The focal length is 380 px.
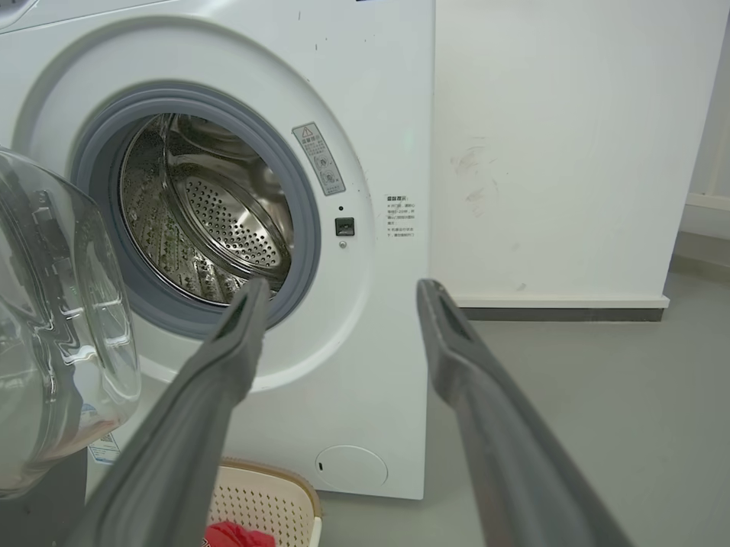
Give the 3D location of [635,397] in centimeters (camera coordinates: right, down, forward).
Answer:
(57.1, 26.2, 83.6)

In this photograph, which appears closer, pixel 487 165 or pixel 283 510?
pixel 283 510

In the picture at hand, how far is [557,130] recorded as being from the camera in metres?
0.91

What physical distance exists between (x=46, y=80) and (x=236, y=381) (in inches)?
20.67

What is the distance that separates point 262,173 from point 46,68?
439 mm

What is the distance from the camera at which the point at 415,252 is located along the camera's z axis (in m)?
0.43

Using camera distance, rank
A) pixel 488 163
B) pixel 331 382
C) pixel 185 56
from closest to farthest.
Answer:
pixel 185 56
pixel 331 382
pixel 488 163

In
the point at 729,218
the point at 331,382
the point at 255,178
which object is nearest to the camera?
the point at 331,382

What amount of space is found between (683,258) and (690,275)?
85mm

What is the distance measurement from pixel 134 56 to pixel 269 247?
52.1 cm

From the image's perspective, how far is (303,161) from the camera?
423mm

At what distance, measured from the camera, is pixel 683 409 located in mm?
801

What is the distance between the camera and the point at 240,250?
88.0 centimetres

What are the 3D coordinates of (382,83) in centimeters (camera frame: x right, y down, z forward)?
(1.7, -18.4, 36.8)

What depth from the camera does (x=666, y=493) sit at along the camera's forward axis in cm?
63.6

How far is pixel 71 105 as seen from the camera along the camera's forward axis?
418 mm

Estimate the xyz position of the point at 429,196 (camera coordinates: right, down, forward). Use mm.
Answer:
(67, -82, 410)

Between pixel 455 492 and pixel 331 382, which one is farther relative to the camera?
pixel 455 492

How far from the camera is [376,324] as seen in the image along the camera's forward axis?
481 millimetres

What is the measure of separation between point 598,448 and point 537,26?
86.5cm

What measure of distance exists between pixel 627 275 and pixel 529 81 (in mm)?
567

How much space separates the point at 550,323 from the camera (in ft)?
3.65
